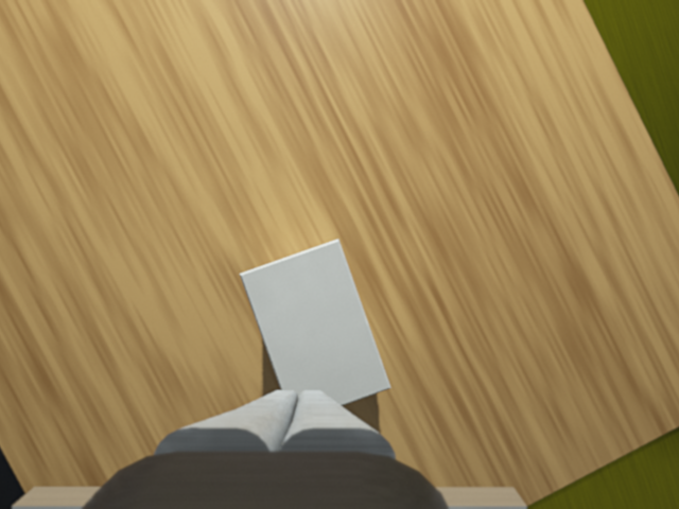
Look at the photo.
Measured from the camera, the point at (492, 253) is 9.5 inches away.
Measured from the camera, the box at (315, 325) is 6.9 inches away.
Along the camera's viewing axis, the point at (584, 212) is 9.5 inches out.
